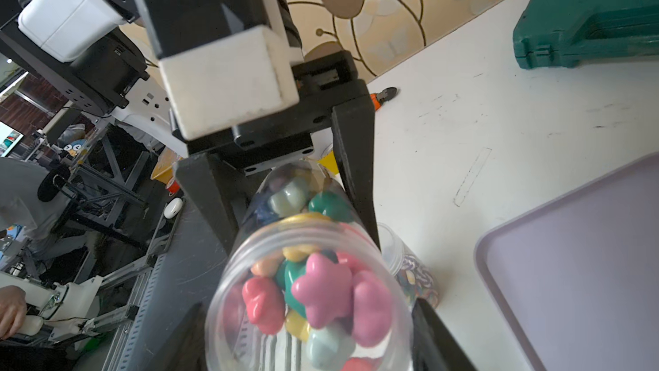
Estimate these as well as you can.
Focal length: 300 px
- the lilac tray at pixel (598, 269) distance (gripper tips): 32.7 cm
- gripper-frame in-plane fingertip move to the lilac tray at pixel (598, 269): right by 27.1 cm, then down by 12.2 cm
